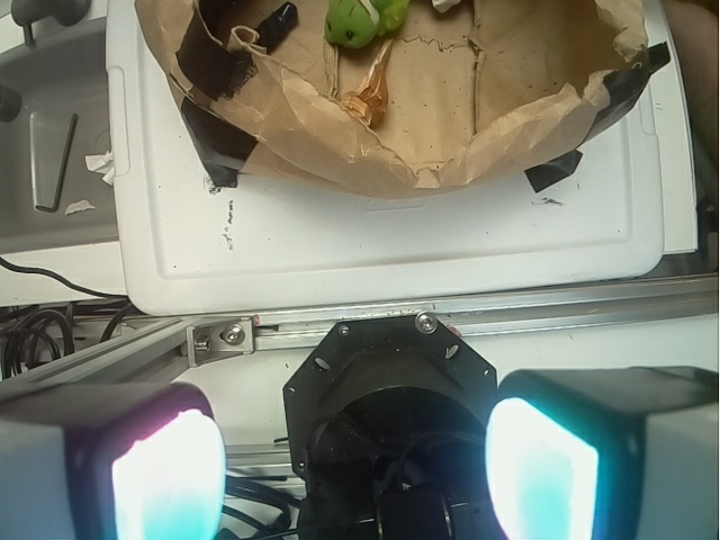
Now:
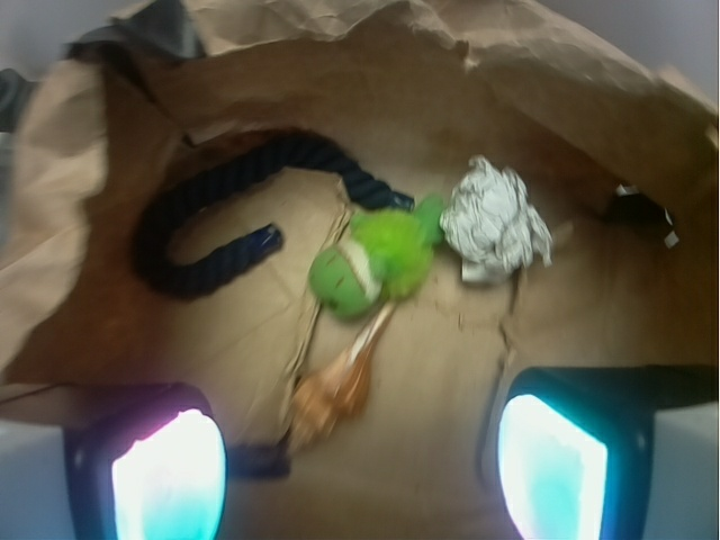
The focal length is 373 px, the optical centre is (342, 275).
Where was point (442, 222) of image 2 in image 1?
out of view
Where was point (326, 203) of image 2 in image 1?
out of view
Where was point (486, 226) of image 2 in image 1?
out of view
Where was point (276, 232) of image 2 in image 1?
[296, 10]
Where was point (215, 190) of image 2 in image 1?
out of view
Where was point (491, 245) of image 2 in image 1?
out of view
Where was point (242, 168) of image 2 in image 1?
out of view
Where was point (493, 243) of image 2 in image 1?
out of view
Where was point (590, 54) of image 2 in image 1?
out of view
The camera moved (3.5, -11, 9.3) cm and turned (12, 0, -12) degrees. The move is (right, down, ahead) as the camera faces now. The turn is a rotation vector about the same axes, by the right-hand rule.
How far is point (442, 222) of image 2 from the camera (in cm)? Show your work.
In image 1: out of view, so can't triangulate
Depth ≈ 16.5 cm
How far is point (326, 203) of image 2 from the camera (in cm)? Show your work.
In image 1: out of view, so can't triangulate
Depth ≈ 19.3 cm
